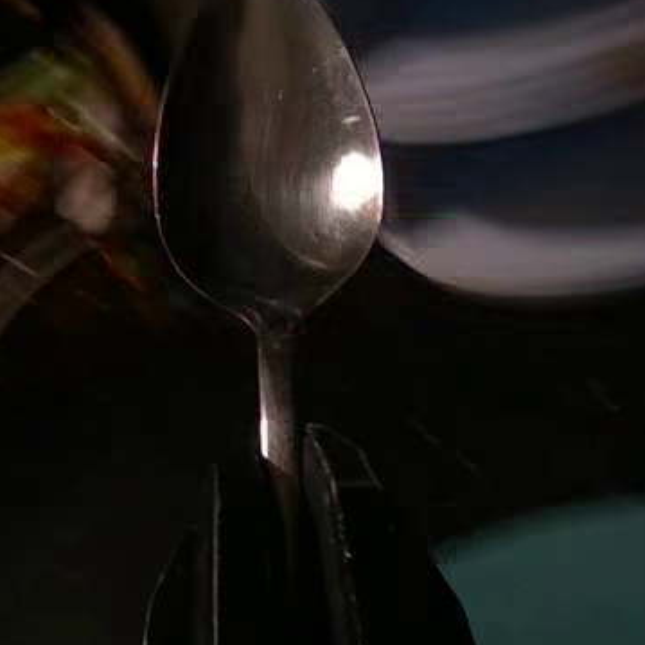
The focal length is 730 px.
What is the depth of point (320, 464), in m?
0.090
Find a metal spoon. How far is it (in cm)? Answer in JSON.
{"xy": [266, 148], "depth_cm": 12.8}
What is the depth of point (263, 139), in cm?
12.8
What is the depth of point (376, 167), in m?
0.126
